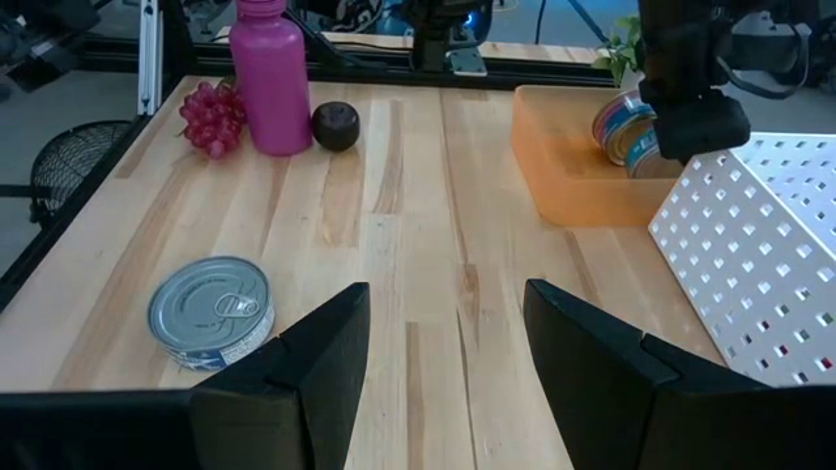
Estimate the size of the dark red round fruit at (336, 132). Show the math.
True span ≈ 5.5 cm
Opposite edges: (336, 102), (336, 150)
Apparent span = 150 - 102 = 48 px
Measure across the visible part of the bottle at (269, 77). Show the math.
True span ≈ 6.9 cm
Opposite edges: (238, 80), (306, 74)
Apparent span = sqrt((306 - 238)^2 + (80 - 74)^2) = 68 px
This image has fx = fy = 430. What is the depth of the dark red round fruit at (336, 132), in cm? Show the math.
Depth = focal length * true span / apparent span = 430 * 5.5 / 48 = 49.3 cm
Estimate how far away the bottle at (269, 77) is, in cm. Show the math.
Depth = focal length * true span / apparent span = 430 * 6.9 / 68 = 43.6 cm
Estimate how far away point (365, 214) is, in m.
0.437
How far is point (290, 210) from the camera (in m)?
0.432
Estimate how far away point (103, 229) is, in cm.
39.7
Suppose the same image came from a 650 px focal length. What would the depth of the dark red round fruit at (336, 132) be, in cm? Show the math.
Depth = focal length * true span / apparent span = 650 * 5.5 / 48 = 74.5 cm
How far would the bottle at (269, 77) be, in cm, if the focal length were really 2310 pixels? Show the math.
Depth = focal length * true span / apparent span = 2310 * 6.9 / 68 = 234.4 cm
